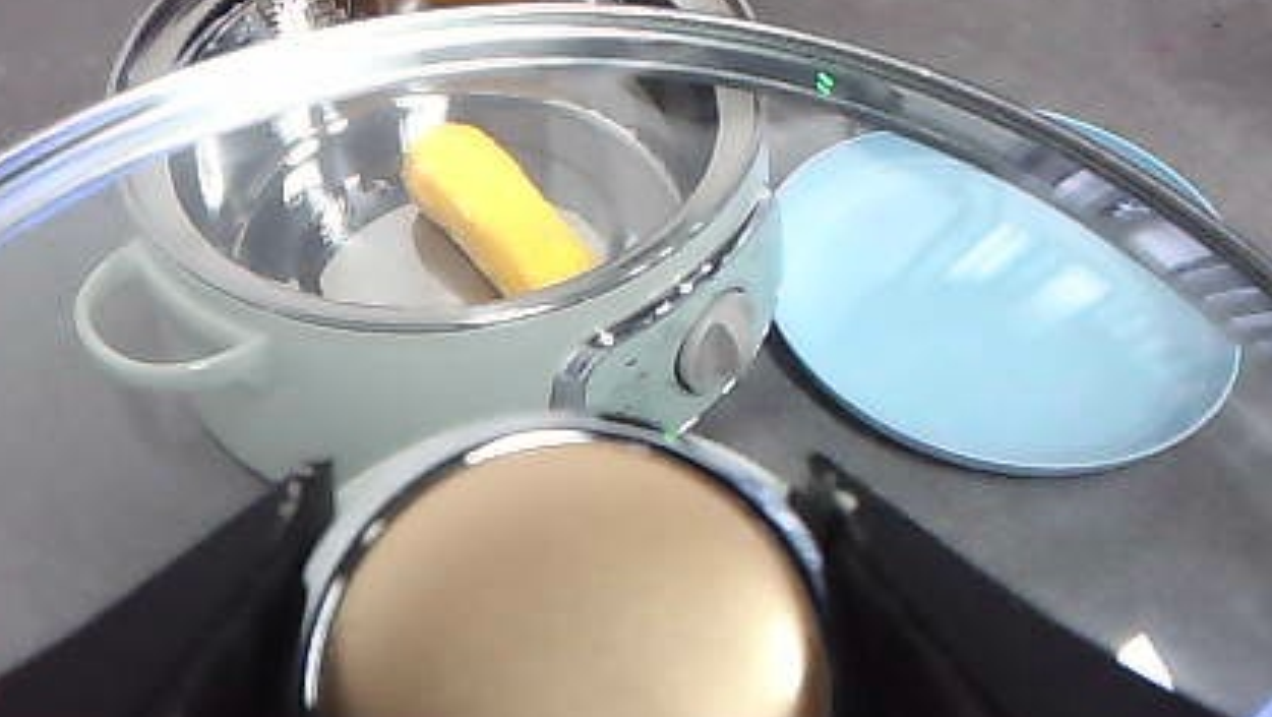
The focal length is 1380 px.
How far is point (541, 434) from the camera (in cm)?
11.0
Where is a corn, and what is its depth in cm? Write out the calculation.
Location: (471, 190)
Edges: (461, 247), (528, 180)
Apparent size = √((528 − 461)² + (247 − 180)²) = 95 px
Physical size ≈ 3.7 cm
Distance = focal length × physical size / apparent size = 1380 × 3.7 / 95 = 53.7 cm
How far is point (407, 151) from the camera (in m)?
0.57
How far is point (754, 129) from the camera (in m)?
0.47
